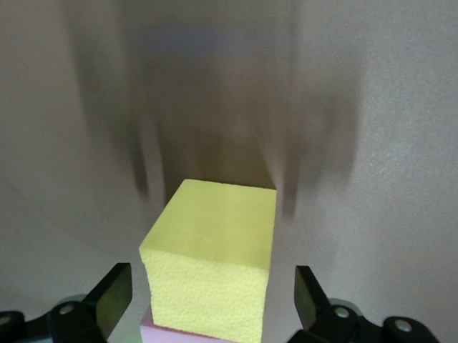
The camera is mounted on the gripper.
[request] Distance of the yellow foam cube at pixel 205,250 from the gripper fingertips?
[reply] around 5.0 cm
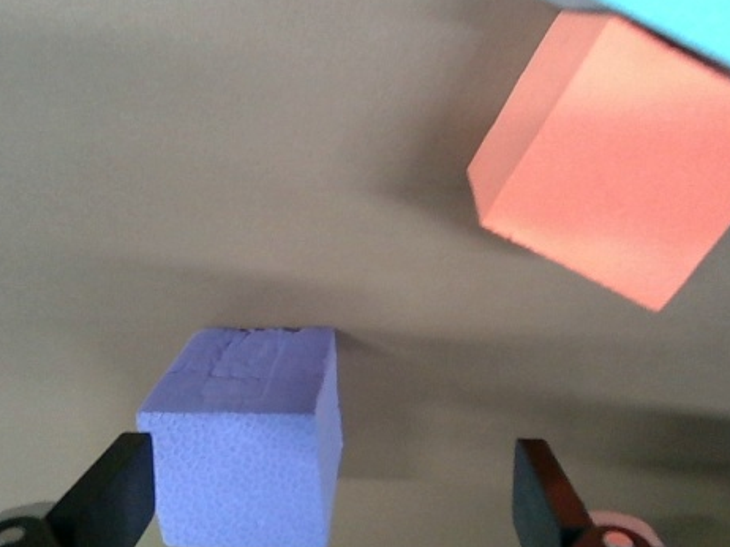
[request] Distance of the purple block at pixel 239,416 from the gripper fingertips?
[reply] around 4.8 cm
